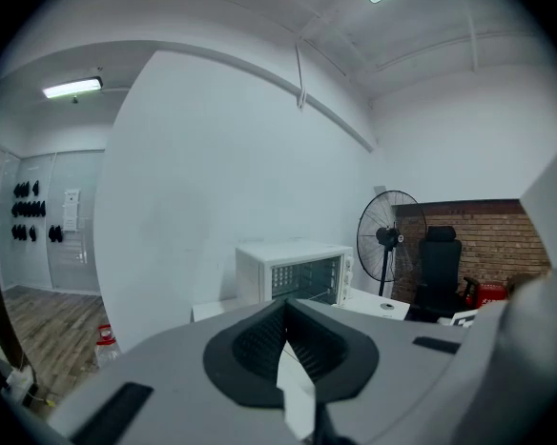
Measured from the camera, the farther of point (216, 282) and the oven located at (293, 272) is the oven located at (293, 272).
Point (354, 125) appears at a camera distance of 1.242 meters.
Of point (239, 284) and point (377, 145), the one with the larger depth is point (377, 145).
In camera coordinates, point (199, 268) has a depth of 0.569 meters.
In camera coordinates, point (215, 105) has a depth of 0.585 meters.
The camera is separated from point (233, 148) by 0.650 meters.
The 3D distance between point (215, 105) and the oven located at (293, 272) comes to 0.957 meters.
